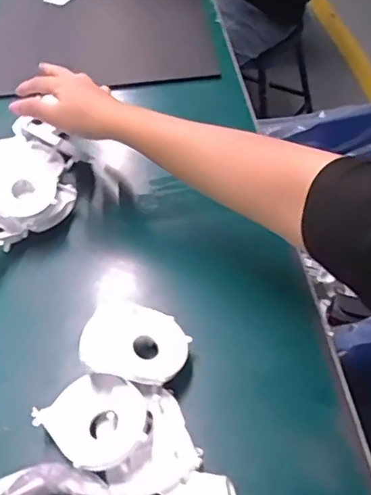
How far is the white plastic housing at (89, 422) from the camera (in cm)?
39.4
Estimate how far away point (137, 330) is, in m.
0.418
